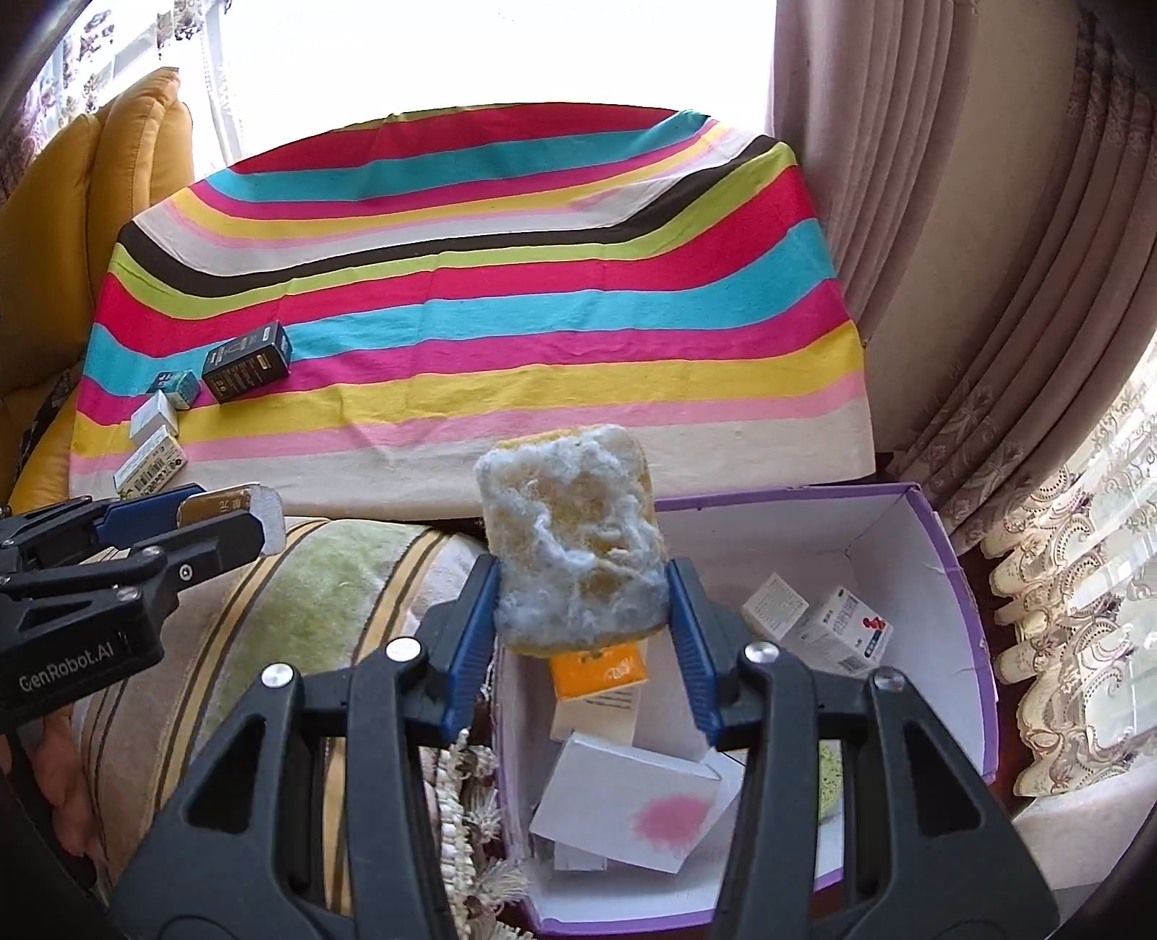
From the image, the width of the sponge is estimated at 4 centimetres.
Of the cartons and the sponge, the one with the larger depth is the cartons.
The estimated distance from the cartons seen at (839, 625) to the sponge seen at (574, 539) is 28 centimetres.
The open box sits 23 centimetres from the camera.
